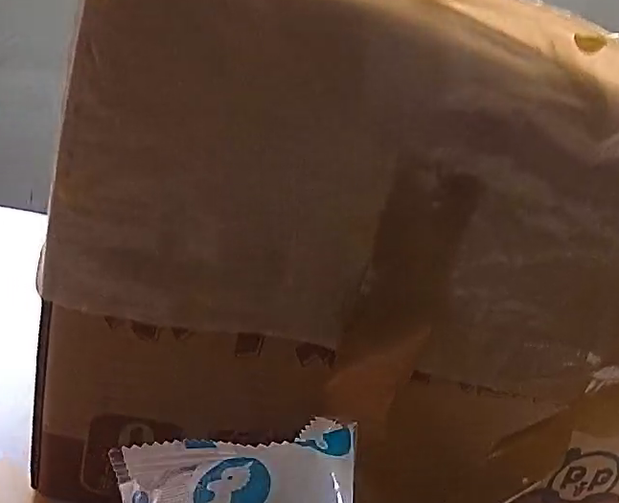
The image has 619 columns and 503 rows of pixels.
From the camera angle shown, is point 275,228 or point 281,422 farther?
point 281,422

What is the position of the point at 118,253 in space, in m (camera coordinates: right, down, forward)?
(-0.058, 0.000, 0.215)

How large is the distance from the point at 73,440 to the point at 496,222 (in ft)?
0.552

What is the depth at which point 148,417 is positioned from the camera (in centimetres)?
24.7

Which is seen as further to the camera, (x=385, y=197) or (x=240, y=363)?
(x=240, y=363)

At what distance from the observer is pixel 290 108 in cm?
20.0

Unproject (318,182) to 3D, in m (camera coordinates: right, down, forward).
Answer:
(0.003, -0.020, 0.212)

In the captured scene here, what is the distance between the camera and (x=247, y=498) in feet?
0.417

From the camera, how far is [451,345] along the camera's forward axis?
243mm

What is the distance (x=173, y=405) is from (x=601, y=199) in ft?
0.539

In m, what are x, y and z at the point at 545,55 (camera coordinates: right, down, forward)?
(0.070, -0.059, 0.199)

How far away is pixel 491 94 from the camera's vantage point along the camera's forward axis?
20.3 centimetres

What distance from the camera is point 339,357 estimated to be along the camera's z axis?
242 millimetres

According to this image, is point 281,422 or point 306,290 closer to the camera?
point 306,290

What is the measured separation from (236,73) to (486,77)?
71 mm

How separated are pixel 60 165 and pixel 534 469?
0.628 ft

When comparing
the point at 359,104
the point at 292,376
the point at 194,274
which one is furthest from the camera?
the point at 292,376

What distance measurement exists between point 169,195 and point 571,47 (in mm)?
129

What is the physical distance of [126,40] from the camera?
18.5cm

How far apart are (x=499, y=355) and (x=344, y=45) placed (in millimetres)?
122

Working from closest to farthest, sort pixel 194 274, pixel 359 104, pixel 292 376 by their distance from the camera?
pixel 359 104 → pixel 194 274 → pixel 292 376

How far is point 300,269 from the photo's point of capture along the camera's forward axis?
226mm

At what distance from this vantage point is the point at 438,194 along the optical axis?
0.719 ft
